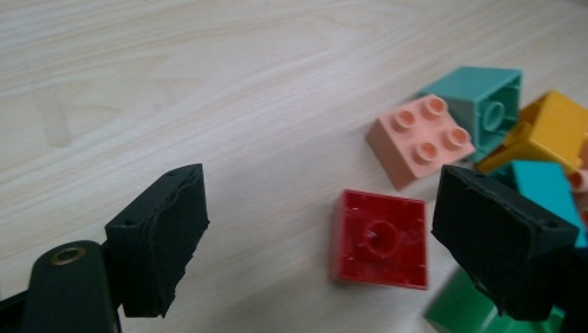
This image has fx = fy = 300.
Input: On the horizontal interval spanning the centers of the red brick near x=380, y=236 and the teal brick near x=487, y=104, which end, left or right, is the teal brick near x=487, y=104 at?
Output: Right.
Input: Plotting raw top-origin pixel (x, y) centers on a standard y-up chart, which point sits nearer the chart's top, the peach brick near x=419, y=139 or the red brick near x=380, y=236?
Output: The red brick.
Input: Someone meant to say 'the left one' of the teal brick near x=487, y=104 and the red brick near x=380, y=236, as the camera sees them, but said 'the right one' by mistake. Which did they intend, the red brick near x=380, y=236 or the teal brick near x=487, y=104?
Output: The red brick.
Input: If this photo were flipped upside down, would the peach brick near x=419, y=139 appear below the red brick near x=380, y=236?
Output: Yes.
